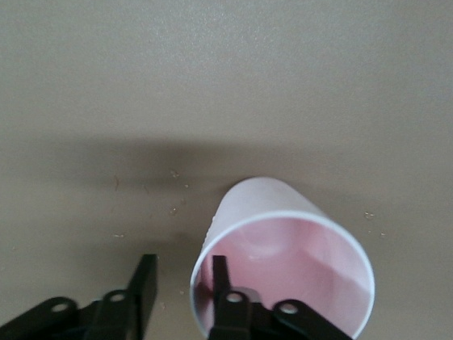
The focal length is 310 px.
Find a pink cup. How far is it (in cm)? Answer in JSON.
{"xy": [287, 253], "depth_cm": 19.3}
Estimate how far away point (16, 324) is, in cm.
10.0
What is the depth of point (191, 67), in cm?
19.1
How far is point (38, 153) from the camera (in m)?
0.200
